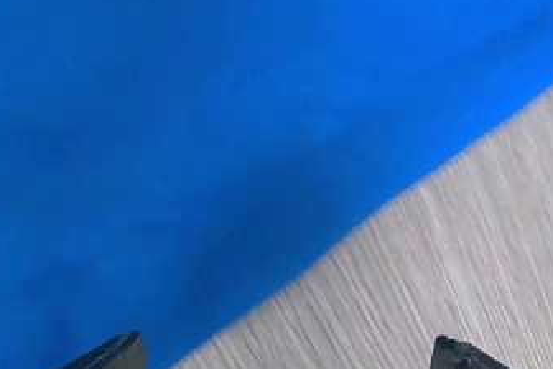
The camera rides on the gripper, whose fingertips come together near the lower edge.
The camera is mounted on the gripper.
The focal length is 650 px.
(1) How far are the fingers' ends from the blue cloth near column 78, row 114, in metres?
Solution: 0.078 m
